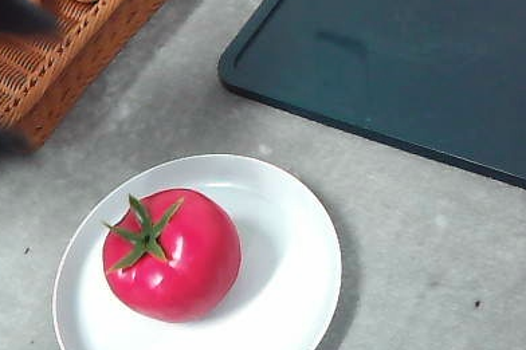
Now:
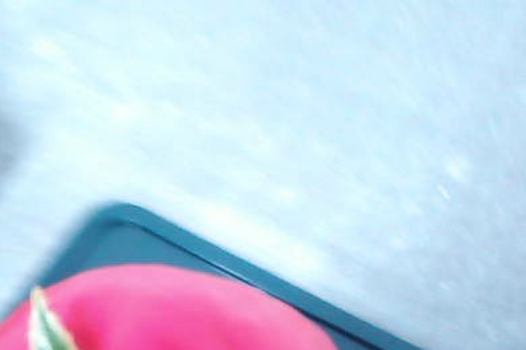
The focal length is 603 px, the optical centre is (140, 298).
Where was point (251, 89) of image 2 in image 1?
out of view
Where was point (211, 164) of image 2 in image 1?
out of view
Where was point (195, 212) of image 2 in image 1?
out of view
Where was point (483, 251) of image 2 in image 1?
out of view
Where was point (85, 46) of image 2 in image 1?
out of view
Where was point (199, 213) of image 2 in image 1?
out of view
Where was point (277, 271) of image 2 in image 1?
out of view
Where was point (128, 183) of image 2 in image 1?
out of view
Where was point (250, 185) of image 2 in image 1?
out of view
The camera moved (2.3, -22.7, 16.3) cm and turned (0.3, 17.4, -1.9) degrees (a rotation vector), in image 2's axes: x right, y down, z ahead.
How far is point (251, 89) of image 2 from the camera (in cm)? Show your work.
Match in image 1: out of view, so can't triangulate
Estimated depth ~ 38.0 cm
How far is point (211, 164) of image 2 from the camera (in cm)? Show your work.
Match in image 1: out of view, so can't triangulate
Estimated depth ~ 35.6 cm
